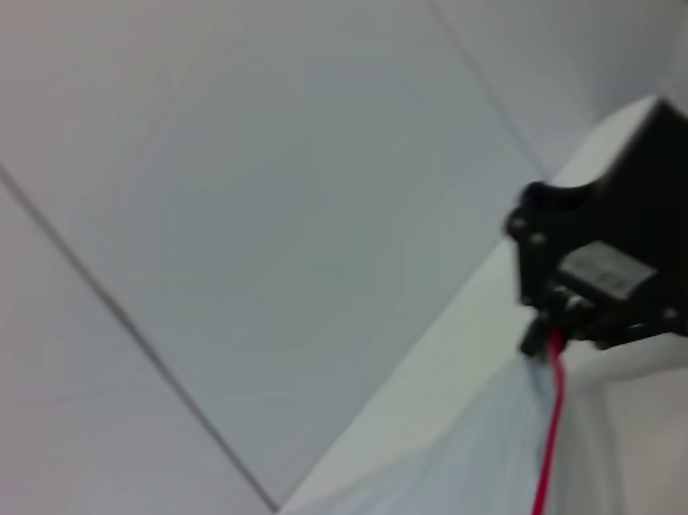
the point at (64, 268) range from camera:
42 centimeters.
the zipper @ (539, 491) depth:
34 centimeters.
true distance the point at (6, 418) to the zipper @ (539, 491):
25 centimeters.
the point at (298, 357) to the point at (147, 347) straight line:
10 centimeters.
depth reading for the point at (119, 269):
44 centimeters.
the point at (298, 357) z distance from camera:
51 centimeters.
